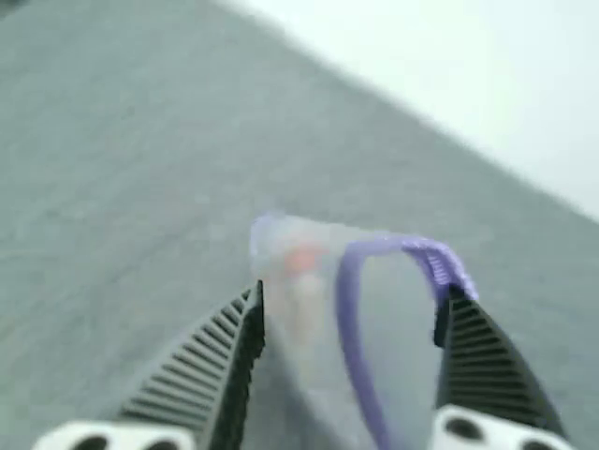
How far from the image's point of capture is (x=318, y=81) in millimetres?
451

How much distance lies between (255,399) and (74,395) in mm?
110

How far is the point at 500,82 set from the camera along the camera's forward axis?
428 mm

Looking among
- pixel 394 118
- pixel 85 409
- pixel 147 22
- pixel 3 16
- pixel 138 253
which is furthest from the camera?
pixel 394 118

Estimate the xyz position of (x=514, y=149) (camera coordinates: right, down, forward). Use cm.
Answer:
(24.6, -8.6, 48.4)

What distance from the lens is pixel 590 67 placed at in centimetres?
39.1

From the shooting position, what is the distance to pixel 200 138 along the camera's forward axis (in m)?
0.37

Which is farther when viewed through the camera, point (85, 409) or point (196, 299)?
point (196, 299)

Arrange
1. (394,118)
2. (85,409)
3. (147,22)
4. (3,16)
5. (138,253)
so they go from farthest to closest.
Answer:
(394,118)
(147,22)
(3,16)
(138,253)
(85,409)

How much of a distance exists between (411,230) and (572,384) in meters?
0.21

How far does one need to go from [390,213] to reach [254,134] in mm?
151

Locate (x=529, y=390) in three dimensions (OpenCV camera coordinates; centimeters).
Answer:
(4.4, 3.2, 8.1)

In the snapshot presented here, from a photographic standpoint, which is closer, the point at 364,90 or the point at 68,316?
the point at 68,316

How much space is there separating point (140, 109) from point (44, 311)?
0.18 meters

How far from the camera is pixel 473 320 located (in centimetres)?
10.8

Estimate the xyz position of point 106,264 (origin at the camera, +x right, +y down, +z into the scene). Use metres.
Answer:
(-0.134, 0.028, 0.297)

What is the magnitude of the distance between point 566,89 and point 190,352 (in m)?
0.46

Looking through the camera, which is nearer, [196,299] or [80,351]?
[80,351]

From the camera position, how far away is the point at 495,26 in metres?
0.39

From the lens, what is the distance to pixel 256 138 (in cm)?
39.1

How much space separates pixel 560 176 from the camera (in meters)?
0.49

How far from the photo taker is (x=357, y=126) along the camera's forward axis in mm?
445

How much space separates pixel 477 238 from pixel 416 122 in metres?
0.15
